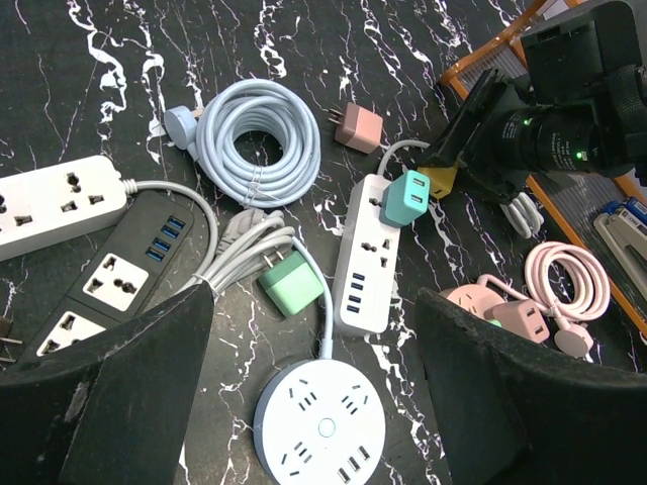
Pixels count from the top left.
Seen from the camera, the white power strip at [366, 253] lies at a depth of thirty-eight centimetres.
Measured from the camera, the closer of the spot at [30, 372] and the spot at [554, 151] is the spot at [30, 372].
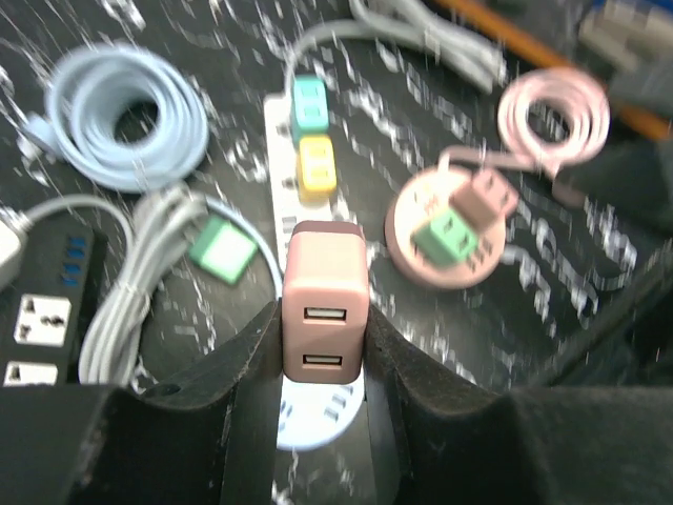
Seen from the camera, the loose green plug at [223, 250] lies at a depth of thirty-four centimetres.
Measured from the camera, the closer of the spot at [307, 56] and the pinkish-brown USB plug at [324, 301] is the pinkish-brown USB plug at [324, 301].
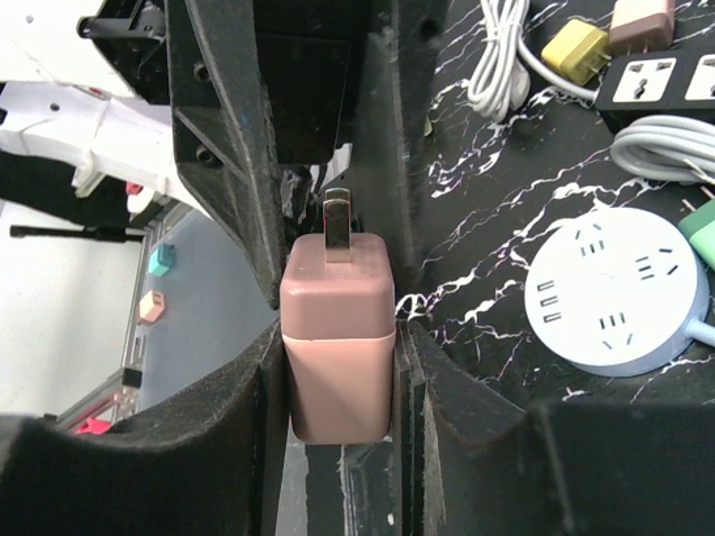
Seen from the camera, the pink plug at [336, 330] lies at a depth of twelve centimetres.
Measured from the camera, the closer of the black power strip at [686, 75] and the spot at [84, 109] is the black power strip at [686, 75].
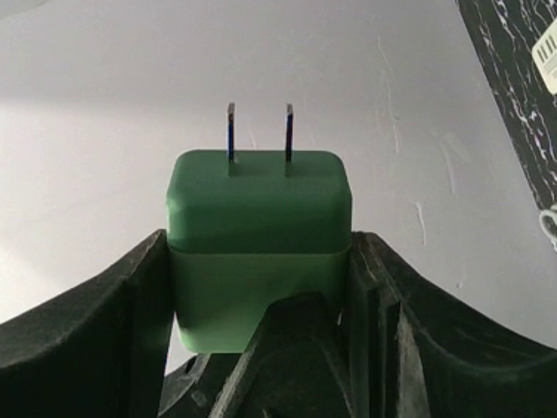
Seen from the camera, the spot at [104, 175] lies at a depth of eighty-one centimetres.
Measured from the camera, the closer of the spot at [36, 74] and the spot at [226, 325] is the spot at [226, 325].
